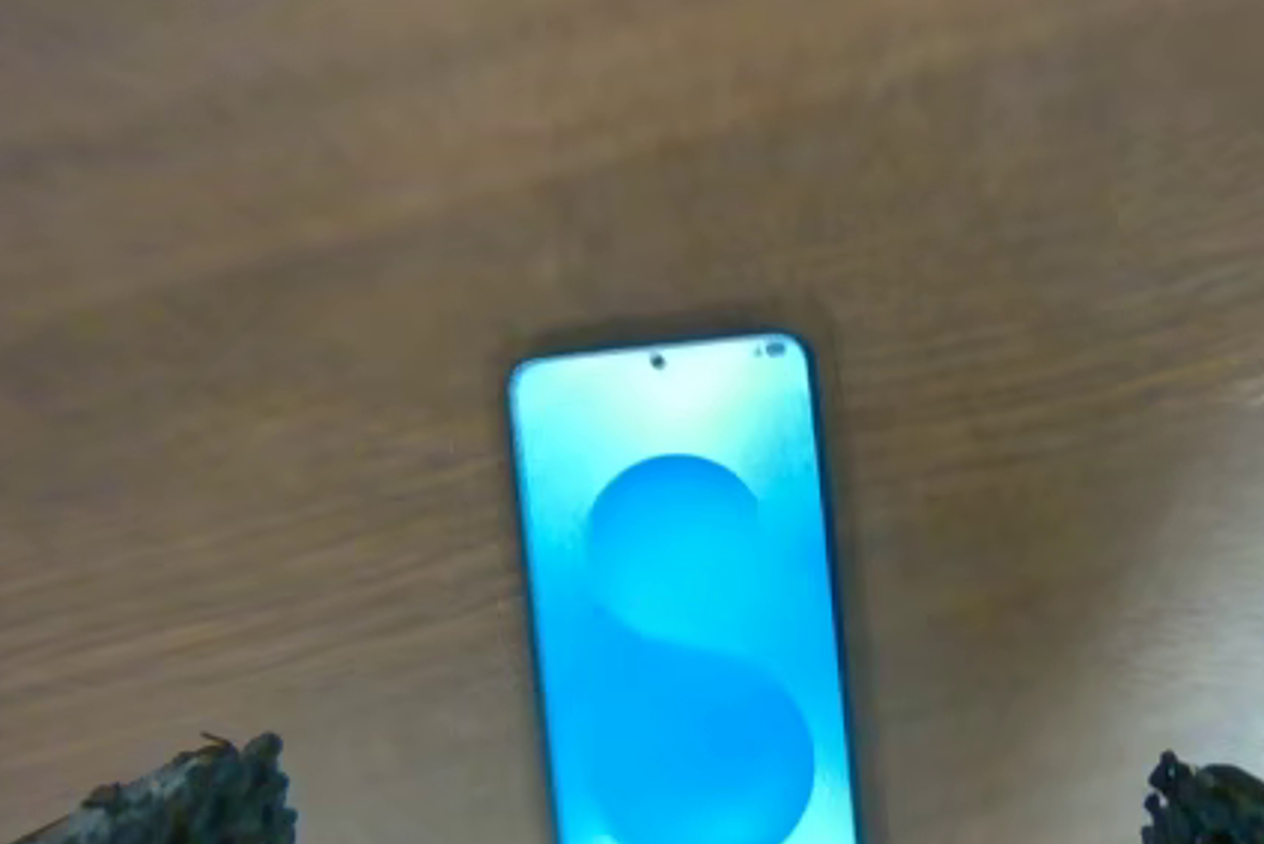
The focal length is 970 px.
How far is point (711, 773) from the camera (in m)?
0.24
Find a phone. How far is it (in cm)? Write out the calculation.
Location: (666, 439)
Opposite edges: (538, 676), (840, 647)
Size in pixels = √((840 - 538)² + (676 - 647)²) = 303 px
Real size ≈ 7.4 cm
Distance from the camera = focal length × real size / size in pixels = 970 × 7.4 / 303 = 23.7 cm
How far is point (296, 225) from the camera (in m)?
0.24
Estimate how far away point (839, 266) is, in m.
0.24
